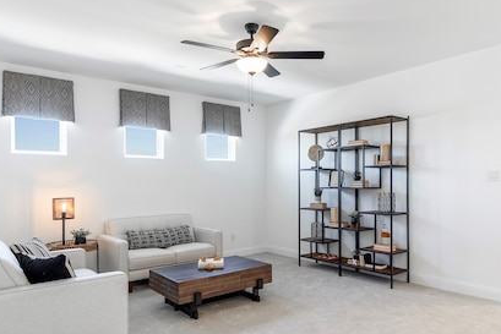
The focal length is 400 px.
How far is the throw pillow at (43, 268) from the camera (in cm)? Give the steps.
Edge pixels: (20, 268), (72, 269)
True size ~ 35.0 cm
Size in pixels = sqrt((72 - 20)**2 + (269 - 268)**2) = 52 px
Distance from the camera = focal length * true size / size in pixels = 400 * 35.0 / 52 = 269.2 cm
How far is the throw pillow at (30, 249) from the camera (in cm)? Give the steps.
Edge pixels: (9, 247), (47, 248)
True size ~ 34.0 cm
Size in pixels = sqrt((47 - 9)**2 + (248 - 247)**2) = 38 px
Distance from the camera = focal length * true size / size in pixels = 400 * 34.0 / 38 = 357.9 cm
